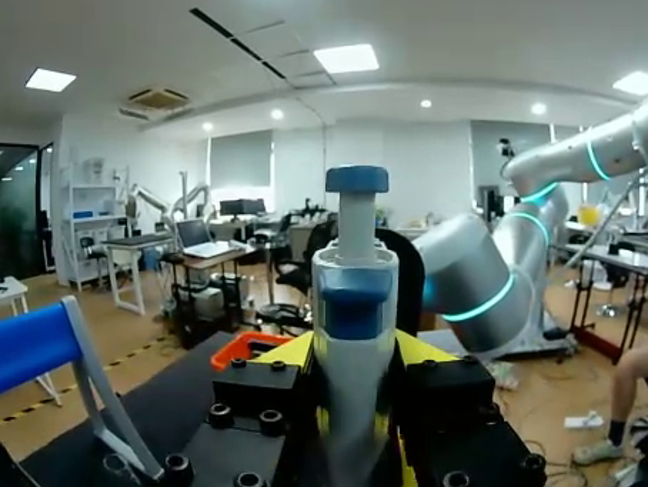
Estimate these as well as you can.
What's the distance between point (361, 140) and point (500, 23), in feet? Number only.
11.5
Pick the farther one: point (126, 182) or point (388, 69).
point (126, 182)
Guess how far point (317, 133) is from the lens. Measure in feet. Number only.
17.5
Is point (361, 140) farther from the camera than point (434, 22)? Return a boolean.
True
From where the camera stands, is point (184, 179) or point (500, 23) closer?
point (500, 23)
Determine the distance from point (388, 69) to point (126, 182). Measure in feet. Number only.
14.3
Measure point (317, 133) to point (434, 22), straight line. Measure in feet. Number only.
11.8
